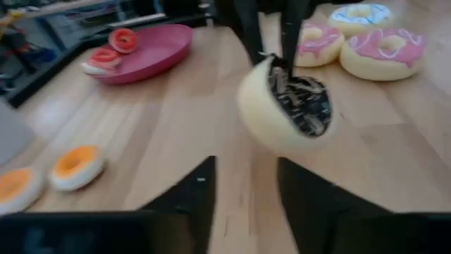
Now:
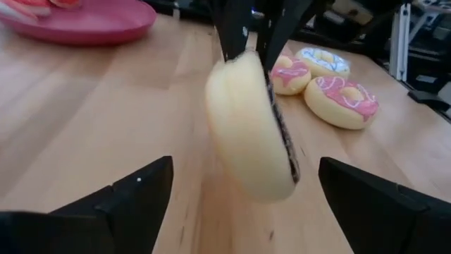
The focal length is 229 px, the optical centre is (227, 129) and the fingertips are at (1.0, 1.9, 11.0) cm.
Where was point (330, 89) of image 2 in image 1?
[364, 47]
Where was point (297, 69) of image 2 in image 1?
[327, 37]
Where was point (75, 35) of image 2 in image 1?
[140, 72]
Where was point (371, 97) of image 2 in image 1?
[415, 38]
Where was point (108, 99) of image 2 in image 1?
[173, 113]
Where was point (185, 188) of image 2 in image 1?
[239, 167]
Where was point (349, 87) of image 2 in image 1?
[388, 37]
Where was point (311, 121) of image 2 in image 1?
[350, 83]
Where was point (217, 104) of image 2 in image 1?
[243, 106]
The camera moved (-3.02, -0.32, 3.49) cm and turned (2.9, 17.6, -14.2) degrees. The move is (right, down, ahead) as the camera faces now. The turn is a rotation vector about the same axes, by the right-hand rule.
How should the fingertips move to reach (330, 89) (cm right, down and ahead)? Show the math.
Same point in image 1: (364, 47)
Lens distortion: small
With the camera's turn undone = (364, 47) rotated by (-2.9, -17.6, 14.2) degrees = (292, 92)
Parallax in x = 292 − 330 = -38 px
Pixels from centre = 292 − 227 = 65 px
Depth = (focal length × move right − pixels from centre × move ahead) ÷ parallax = (229 × (-3.02) − 65 × 3.49) ÷ (-38) = (-691.58 − 226.85) ÷ (-38) = -918.43 ÷ (-38) = 24.2 cm
Right of the camera = (x − centre x) × depth ÷ focal length = (330 − 227) × 24.2 ÷ 229 = 10.9 cm
Down from the camera = (y − centre y) × depth ÷ focal length = (89 − 129) × 24.2 ÷ 229 = -4.2 cm
Offset = (right, down, depth) − fingertips = (10.9, -4.2, 24.2) − (1.0, 1.9, 11.0) = (9.9, -6.1, 13.2) cm
Between the fingers? no
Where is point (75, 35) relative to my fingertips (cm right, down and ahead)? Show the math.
Same point in image 1: (140, 72)
Lens distortion: small
With the camera's turn undone = (140, 72) rotated by (-2.9, -17.6, 14.2) degrees = (68, 43)
Parallax in y = 43 − 35 = 8 px, too small to triangulate
Depth by eye ≈ 25.3 cm
Right of the camera ≈ -17.0 cm
Down from the camera ≈ -10.5 cm
Offset = (right, down, depth) − fingertips = (-17.0, -10.5, 25.3) − (1.0, 1.9, 11.0) = (-18.0, -12.4, 14.3) cm
Between the fingers? no
